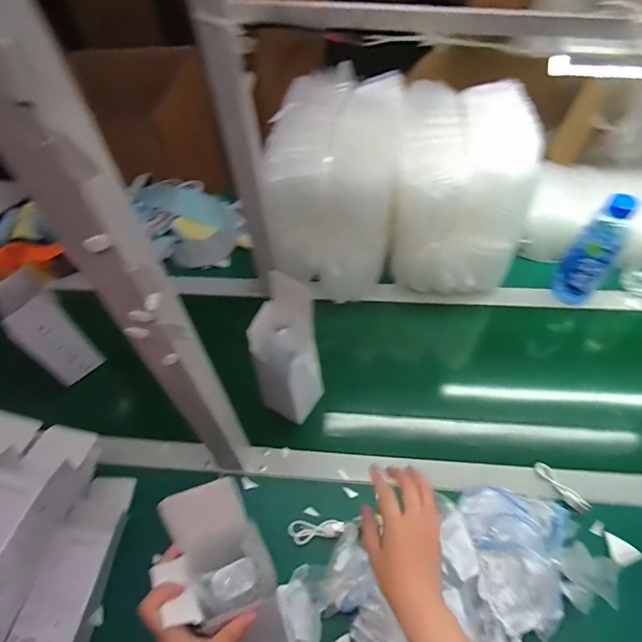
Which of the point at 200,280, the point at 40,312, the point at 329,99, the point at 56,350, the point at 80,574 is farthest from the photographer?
the point at 200,280

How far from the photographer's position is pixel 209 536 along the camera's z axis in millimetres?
423

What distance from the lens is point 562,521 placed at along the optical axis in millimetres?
563

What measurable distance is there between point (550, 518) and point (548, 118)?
1215 millimetres

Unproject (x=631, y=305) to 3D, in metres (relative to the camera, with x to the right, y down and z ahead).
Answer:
(0.561, -0.028, 0.782)

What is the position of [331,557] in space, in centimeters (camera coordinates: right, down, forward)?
(1.3, 30.9, 56.4)

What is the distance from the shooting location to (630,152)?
1.433m

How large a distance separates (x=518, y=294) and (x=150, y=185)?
832 mm

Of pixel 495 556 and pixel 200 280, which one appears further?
pixel 200 280

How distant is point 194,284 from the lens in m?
0.878

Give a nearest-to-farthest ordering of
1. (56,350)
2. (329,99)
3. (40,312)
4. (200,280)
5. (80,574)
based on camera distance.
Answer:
(80,574), (40,312), (56,350), (329,99), (200,280)

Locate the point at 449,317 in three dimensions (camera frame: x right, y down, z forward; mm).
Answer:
(270, -8, 908)

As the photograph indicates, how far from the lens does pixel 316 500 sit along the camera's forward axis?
620mm

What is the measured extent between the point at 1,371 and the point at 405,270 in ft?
3.852

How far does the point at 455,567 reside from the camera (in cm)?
53.3

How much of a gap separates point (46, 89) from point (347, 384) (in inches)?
39.06

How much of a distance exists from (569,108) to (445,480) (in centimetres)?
125.7

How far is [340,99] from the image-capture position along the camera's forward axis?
78.6cm

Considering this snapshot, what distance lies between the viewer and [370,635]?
492 mm

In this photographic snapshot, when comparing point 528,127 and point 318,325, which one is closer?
point 528,127

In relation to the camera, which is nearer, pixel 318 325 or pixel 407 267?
pixel 407 267

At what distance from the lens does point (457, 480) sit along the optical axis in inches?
24.75

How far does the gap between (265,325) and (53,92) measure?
383 millimetres
